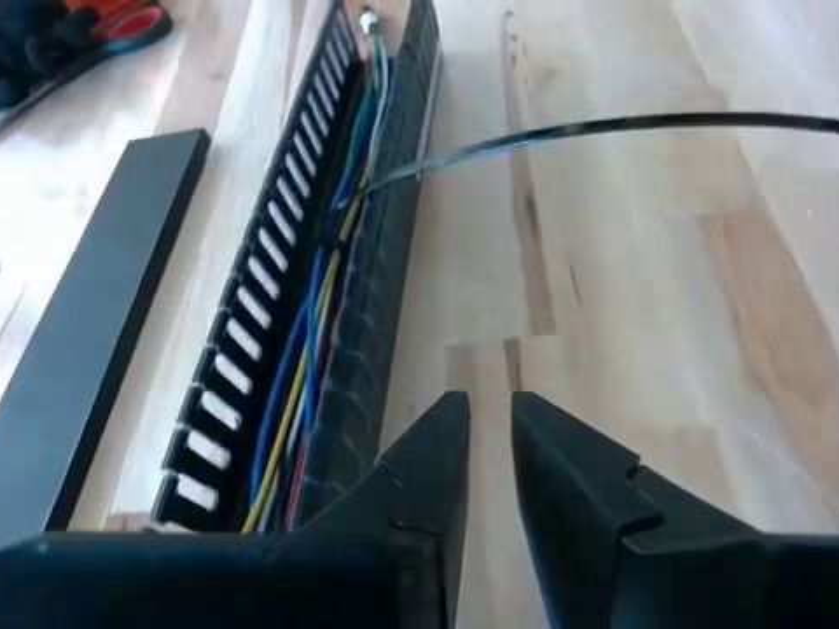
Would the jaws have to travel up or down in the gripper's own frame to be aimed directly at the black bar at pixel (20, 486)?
In the gripper's own frame, pointing straight at the black bar at pixel (20, 486) requires the gripper to move down.
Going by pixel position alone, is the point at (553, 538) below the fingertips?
Yes.
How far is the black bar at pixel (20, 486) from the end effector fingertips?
The distance separating the black bar at pixel (20, 486) from the fingertips is 8.1 in.
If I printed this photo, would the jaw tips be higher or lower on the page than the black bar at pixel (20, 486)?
In the photo, the jaw tips appear higher than the black bar at pixel (20, 486).
